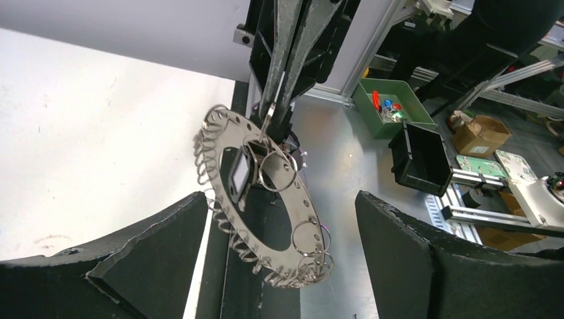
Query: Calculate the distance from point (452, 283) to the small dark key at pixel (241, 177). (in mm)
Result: 121 mm.
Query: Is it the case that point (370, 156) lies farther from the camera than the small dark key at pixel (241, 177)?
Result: Yes.
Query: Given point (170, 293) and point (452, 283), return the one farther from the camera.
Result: Point (170, 293).
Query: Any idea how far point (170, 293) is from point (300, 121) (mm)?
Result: 681 mm.
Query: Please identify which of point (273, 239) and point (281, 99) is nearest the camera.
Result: Point (281, 99).
